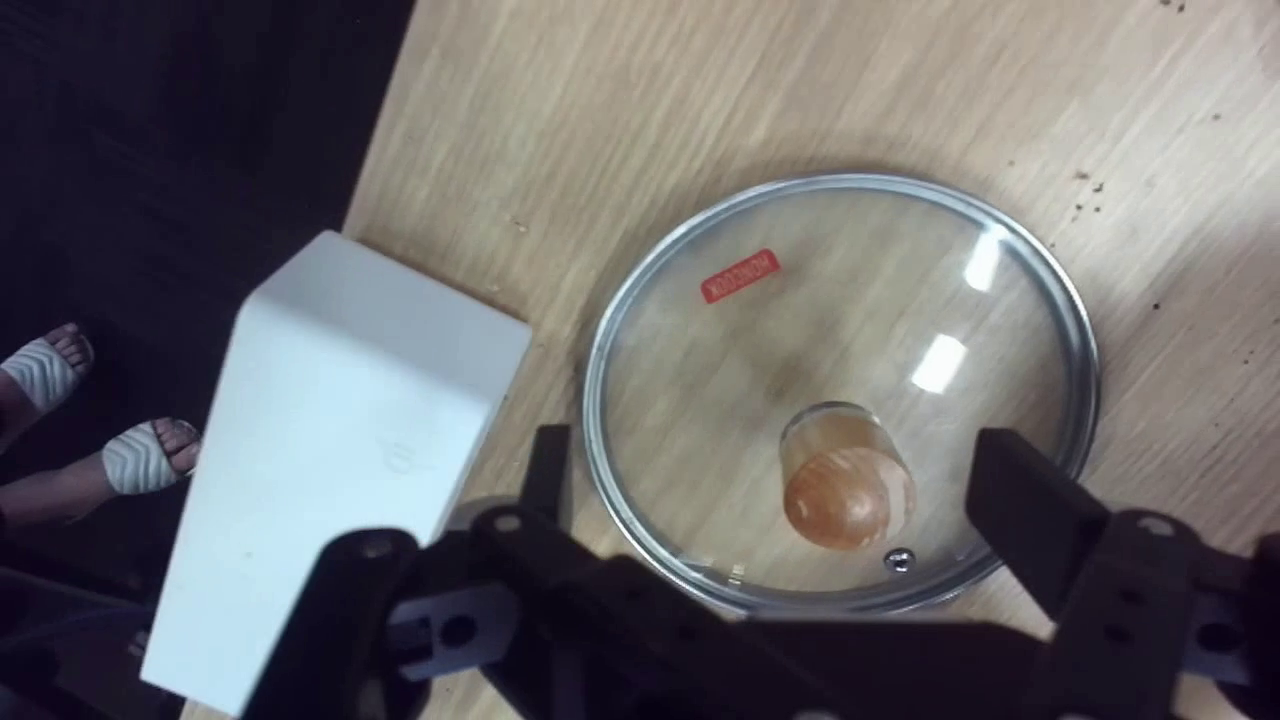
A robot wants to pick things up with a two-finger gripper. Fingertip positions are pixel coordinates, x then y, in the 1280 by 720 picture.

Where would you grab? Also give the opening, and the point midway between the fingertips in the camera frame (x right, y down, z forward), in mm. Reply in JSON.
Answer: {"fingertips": [[816, 555], [855, 346]], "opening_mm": 73, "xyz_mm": [60, 29, 225]}

